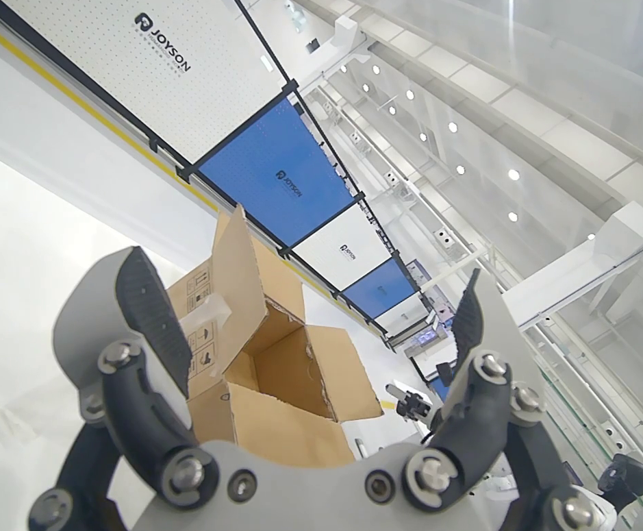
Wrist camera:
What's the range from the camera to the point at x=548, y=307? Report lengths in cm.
I'd estimate 704 centimeters.
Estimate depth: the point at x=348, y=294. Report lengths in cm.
Approximately 504 centimeters.
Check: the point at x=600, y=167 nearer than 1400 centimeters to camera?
Yes.
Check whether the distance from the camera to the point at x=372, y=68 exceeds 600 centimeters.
Yes.
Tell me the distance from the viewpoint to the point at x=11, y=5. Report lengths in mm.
About 1488 millimeters from the camera.
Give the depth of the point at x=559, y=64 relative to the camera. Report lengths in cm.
Close to 710 centimeters.
